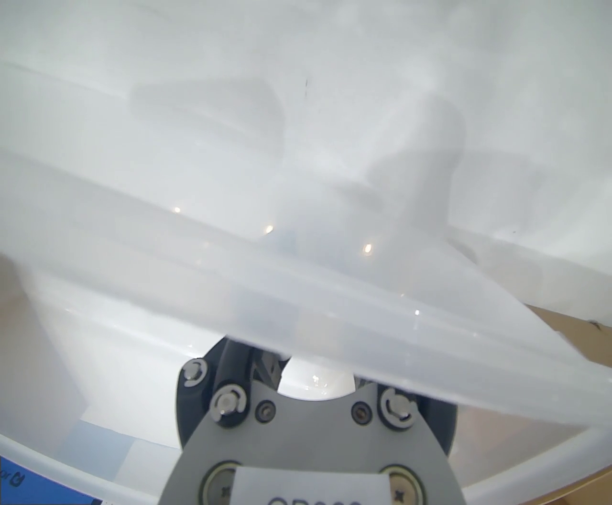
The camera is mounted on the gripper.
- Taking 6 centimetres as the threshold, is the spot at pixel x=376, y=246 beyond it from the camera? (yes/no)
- yes
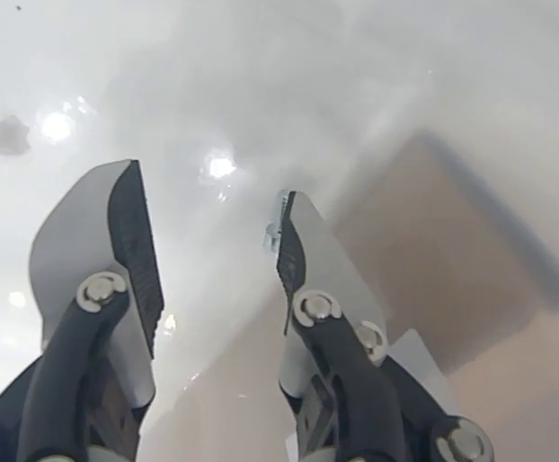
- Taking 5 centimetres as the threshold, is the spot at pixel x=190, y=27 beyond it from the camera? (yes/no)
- yes
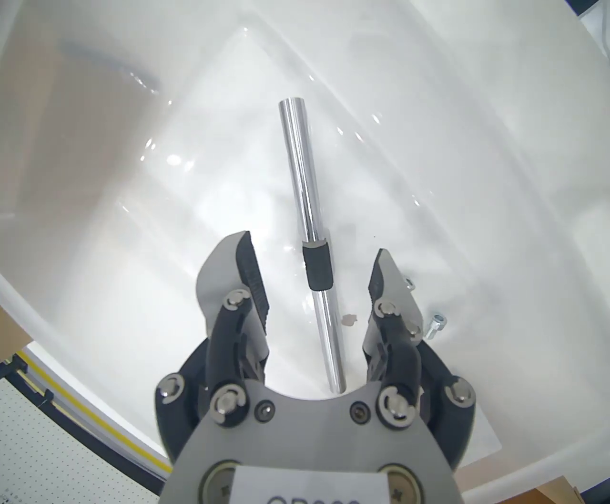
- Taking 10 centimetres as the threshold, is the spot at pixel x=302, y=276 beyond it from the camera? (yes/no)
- yes
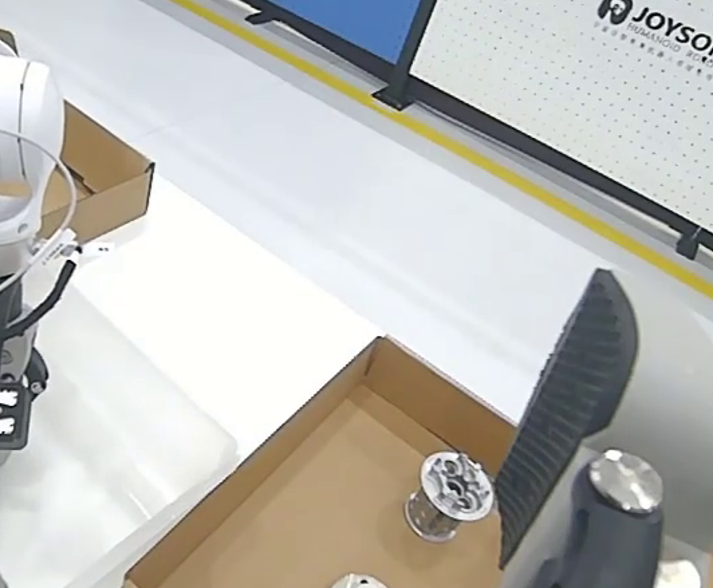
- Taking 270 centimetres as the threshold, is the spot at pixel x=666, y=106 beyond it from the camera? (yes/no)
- no
